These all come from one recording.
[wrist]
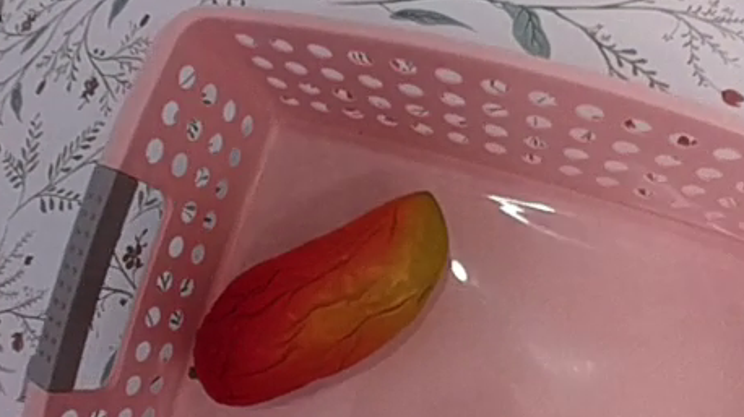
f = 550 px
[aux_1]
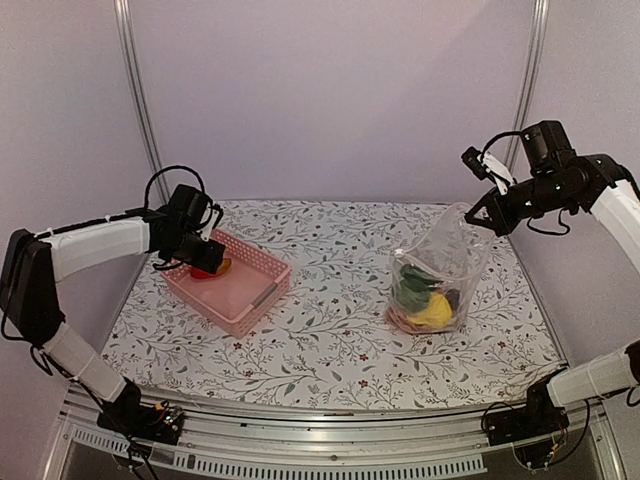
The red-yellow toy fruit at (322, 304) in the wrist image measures 4.7 centimeters across.
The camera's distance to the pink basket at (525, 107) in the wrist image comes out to 16.7 centimeters.
